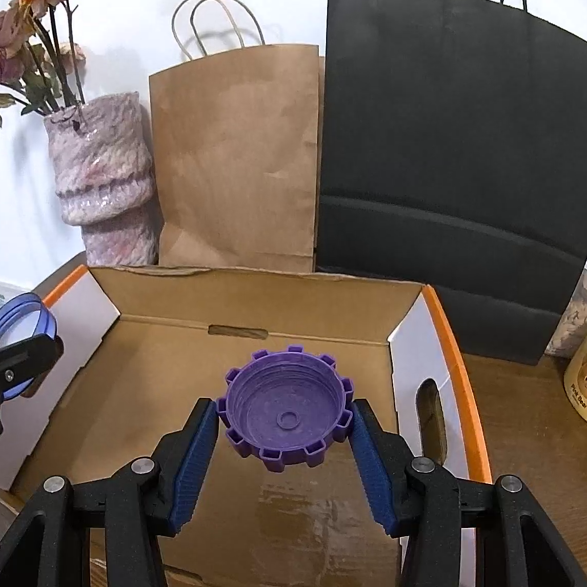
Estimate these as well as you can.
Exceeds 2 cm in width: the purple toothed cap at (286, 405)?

Yes.

